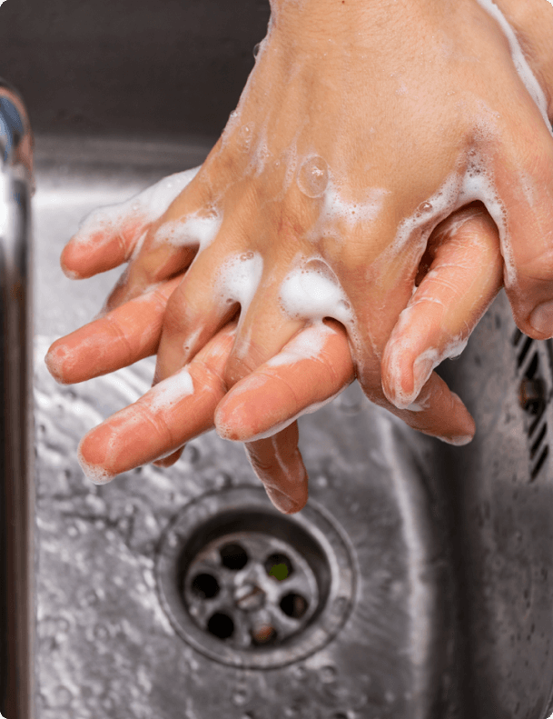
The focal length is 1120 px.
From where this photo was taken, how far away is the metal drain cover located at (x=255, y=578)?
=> around 413 mm
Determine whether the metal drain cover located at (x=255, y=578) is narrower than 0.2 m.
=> yes
